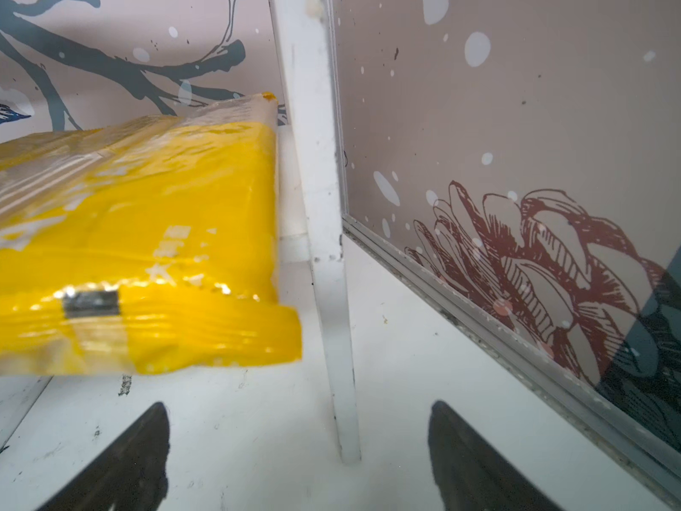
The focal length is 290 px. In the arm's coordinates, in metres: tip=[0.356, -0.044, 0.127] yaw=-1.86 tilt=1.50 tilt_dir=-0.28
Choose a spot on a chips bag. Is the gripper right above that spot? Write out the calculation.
Chips bag: at (84, 251)
Going straight down, the gripper lands at: (296, 415)
Gap right in the image ≈ -0.036 m
Gap up in the image ≈ -0.003 m
Image right, in the arm's axes = (cos(yaw), sin(yaw)) = (cos(-1.86), sin(-1.86)) = (-0.285, -0.958)
Image up, in the arm's axes = (-sin(yaw), cos(yaw)) = (0.958, -0.285)
Move = gap right · image right + gap up · image up = -0.036 · (-0.285, -0.958) + (-0.003) · (0.958, -0.285) = (0.007, 0.035) m
Target = tip + move = (0.356, -0.044) + (0.007, 0.035) = (0.363, -0.009) m
Length of the move = √(0.007² + 0.035²) = 0.036 m
Lined up (within 0.02 m)? 0.036 ≥ 0.02, so no
